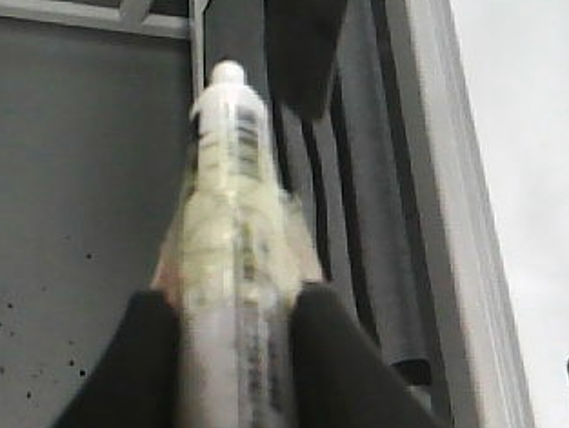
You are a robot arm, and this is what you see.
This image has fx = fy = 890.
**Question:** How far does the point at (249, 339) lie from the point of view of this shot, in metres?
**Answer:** Roughly 0.102 metres.

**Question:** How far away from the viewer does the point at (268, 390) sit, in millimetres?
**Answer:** Roughly 97 millimetres.

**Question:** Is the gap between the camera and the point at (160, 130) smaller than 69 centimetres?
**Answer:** No.

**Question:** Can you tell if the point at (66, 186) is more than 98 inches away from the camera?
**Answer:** No.

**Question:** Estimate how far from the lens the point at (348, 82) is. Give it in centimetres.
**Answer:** Roughly 52.3 centimetres.

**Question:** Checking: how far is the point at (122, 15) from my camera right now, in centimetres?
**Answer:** Roughly 119.1 centimetres.

